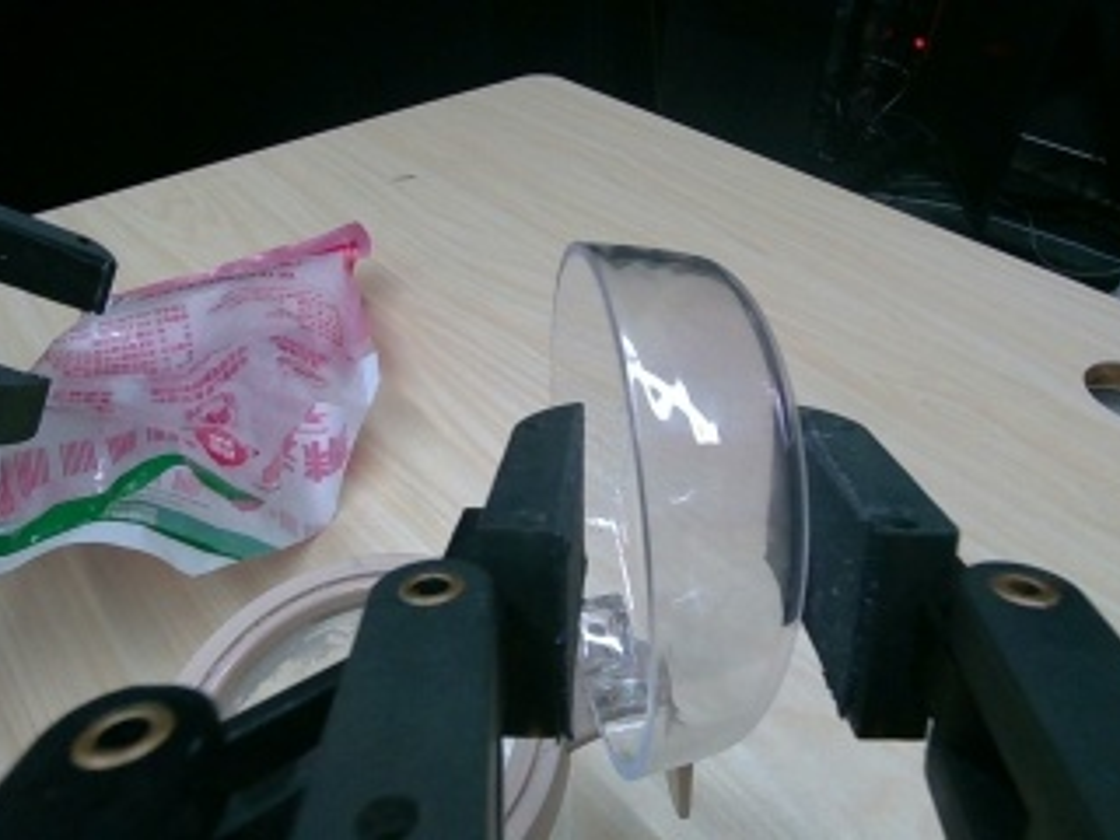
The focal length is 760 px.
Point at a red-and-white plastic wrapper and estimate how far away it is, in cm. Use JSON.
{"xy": [183, 460], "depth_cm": 24.2}
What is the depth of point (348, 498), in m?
0.308
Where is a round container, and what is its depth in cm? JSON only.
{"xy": [666, 365], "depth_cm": 8.9}
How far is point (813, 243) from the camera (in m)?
0.474
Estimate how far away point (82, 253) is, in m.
0.246
